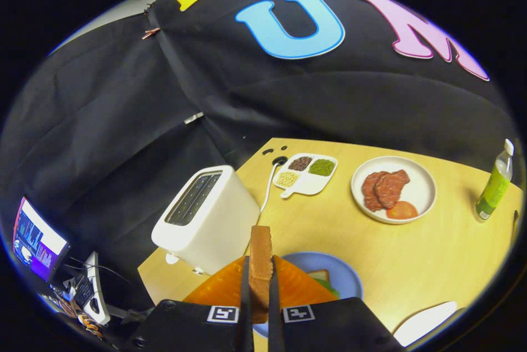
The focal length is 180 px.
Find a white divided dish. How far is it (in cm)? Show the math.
Position in the image: (306, 174)
Opposite edges: (274, 178), (334, 171)
Size in the image = √((334 - 274)² + (178 - 171)²) = 60 px
Real size ≈ 16.6 cm
Distance = focal length · real size / size in the image = 180 · 16.6 / 60 = 49.8 cm
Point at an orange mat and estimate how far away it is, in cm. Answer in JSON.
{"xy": [221, 285], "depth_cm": 9.1}
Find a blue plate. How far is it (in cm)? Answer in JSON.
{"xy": [343, 271], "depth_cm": 24.6}
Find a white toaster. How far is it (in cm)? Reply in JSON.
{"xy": [204, 218], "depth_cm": 28.0}
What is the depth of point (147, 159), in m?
0.74
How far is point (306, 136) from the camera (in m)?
0.67
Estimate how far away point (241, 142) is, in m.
0.94
